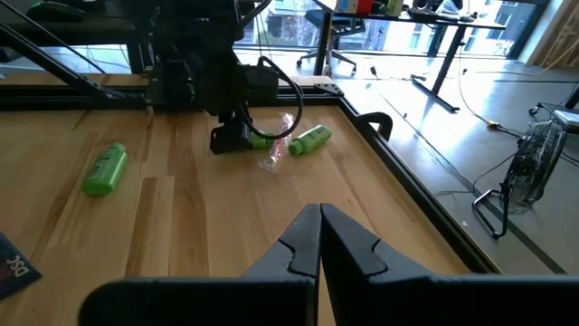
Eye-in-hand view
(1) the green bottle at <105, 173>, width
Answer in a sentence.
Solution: The width across the green bottle at <105, 173> works out to 4.2 cm.
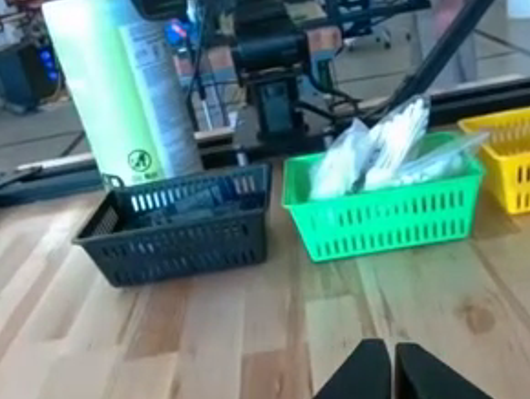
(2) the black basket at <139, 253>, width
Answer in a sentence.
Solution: The width across the black basket at <139, 253> works out to 14.4 cm.
